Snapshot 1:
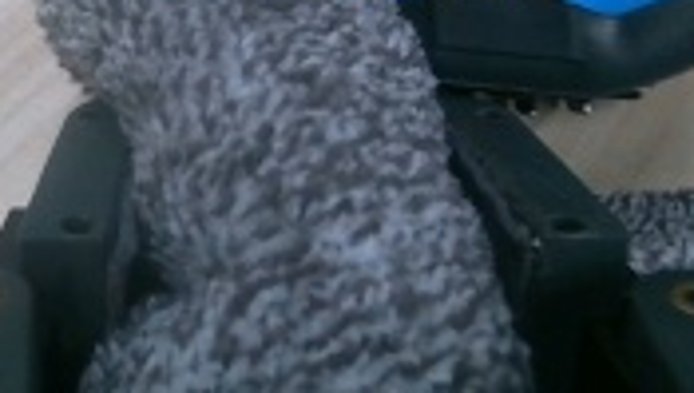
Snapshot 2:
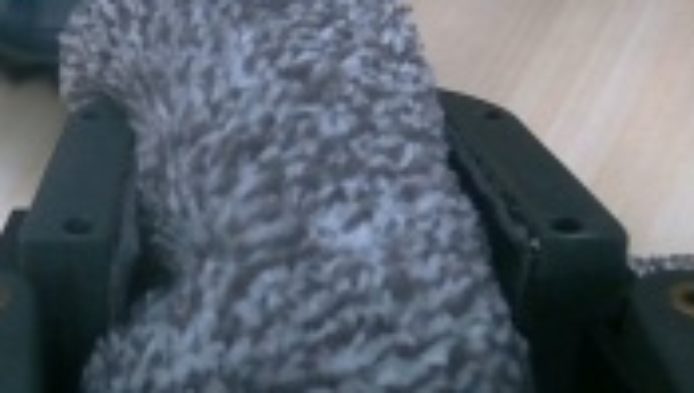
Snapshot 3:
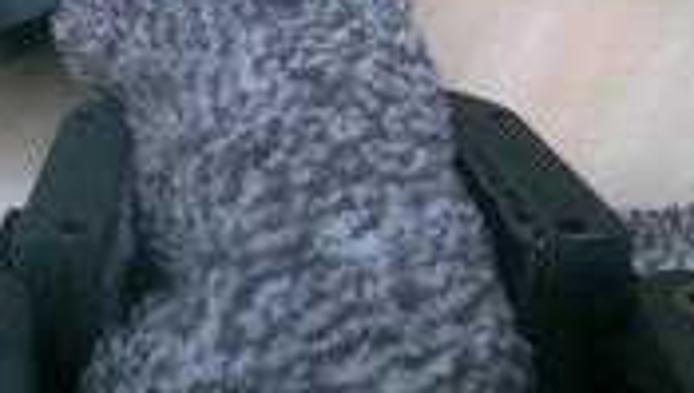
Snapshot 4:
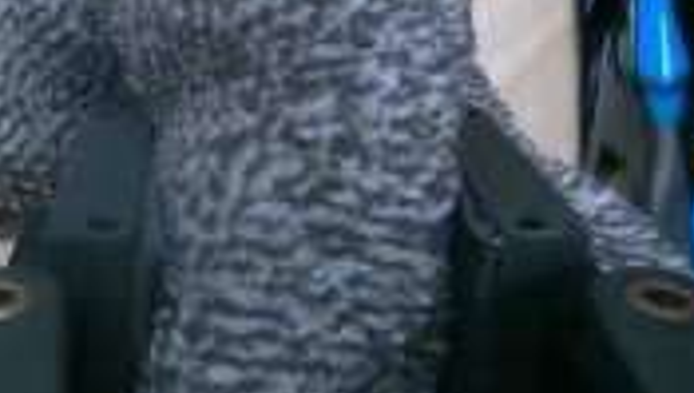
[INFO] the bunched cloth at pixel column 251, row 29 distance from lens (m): 0.067
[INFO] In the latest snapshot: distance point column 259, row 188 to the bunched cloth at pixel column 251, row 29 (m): 0.013
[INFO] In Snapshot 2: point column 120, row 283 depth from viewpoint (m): 0.072
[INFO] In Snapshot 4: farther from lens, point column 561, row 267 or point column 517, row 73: point column 517, row 73
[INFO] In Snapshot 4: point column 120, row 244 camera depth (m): 0.065
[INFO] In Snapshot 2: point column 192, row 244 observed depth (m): 0.070
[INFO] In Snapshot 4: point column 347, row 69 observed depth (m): 0.067
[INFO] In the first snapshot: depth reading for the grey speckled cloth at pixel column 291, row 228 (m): 0.069
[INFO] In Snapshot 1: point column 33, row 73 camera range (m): 0.130
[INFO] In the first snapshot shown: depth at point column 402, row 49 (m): 0.083
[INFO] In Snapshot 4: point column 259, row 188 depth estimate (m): 0.065
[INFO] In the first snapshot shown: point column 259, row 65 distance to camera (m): 0.074
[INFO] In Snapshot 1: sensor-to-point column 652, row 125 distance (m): 0.144
